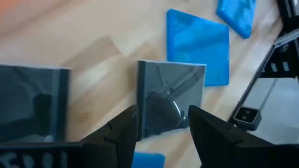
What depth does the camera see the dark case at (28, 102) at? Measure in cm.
approx. 16.3 cm
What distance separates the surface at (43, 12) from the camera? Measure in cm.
approx. 17.4 cm
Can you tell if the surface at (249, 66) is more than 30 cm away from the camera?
yes
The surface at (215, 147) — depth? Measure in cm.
approx. 7.1 cm
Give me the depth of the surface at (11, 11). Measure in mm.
approx. 160 mm
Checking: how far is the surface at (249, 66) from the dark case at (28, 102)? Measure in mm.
approx. 502 mm
